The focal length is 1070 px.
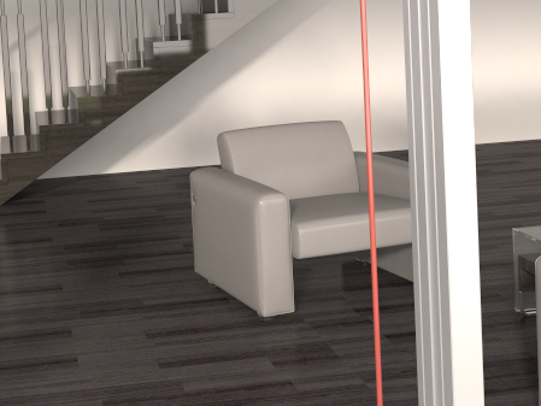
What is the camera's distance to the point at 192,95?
8.50 meters

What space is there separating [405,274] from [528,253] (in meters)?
0.65

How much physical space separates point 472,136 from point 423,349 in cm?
42

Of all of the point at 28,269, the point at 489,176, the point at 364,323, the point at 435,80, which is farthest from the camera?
the point at 489,176

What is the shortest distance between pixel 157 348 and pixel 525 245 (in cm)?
155

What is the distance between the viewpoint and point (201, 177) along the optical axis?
4.98 metres

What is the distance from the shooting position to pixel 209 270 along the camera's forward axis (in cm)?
501

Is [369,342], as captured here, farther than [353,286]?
No

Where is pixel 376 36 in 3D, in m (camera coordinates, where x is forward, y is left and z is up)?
(8.78, -0.87, 1.37)

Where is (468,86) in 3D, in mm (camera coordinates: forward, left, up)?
(1790, -326, 194)

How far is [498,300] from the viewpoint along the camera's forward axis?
473 centimetres

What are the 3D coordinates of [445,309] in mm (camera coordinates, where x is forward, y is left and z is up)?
(1872, -293, -176)

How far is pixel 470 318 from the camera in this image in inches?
73.3

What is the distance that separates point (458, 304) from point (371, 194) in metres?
1.23

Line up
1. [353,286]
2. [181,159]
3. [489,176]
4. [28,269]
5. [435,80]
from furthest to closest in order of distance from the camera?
[181,159] > [489,176] > [28,269] > [353,286] > [435,80]

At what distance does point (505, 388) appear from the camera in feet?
12.3

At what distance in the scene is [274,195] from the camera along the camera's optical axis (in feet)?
14.5

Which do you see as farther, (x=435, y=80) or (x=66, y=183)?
(x=66, y=183)

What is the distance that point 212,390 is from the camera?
379 centimetres

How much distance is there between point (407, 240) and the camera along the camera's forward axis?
4638 mm

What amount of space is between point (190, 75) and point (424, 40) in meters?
6.74

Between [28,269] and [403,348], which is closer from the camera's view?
[403,348]

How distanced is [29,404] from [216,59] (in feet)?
16.8
